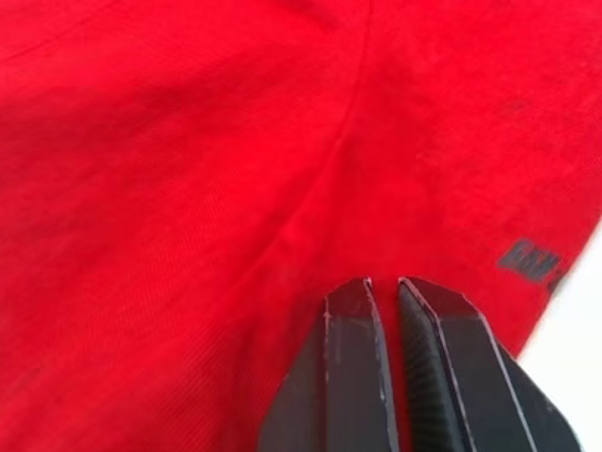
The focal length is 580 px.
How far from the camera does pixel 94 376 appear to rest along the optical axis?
0.084 meters

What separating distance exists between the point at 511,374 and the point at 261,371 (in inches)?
1.44

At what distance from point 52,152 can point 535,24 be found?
0.323ft

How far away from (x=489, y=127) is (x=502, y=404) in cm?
6.1

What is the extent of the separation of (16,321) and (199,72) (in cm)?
5.6

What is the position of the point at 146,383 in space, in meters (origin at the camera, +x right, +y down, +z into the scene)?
(-0.022, 0.022, 0.082)

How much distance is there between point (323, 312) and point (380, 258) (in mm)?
25

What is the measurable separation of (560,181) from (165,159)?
0.072 m

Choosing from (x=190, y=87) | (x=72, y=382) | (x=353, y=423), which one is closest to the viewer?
(x=353, y=423)

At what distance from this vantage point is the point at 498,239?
0.330 ft

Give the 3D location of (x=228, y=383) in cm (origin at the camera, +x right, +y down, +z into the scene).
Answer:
(-1.0, 2.3, 8.3)

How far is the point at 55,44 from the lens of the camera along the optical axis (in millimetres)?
124

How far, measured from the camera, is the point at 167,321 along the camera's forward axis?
0.089 metres

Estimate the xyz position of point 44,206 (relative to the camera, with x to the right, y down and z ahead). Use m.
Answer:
(-0.045, -0.003, 0.103)

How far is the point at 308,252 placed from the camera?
0.320 ft

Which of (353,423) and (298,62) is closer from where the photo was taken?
(353,423)

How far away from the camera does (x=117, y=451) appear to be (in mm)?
76

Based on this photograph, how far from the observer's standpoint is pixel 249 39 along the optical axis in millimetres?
118

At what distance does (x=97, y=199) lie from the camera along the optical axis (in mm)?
103

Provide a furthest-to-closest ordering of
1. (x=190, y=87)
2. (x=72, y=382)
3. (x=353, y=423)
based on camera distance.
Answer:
(x=190, y=87) > (x=72, y=382) > (x=353, y=423)

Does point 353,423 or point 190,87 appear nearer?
point 353,423

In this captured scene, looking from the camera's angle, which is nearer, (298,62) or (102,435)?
(102,435)

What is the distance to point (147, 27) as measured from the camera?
0.405 ft
